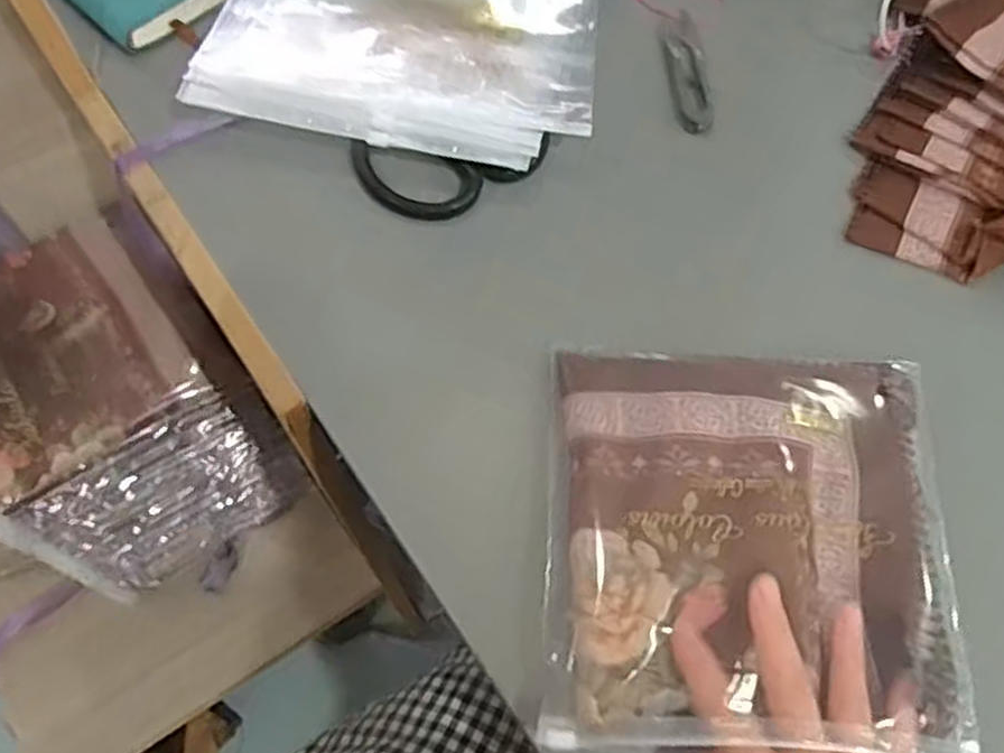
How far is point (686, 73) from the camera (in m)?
0.54
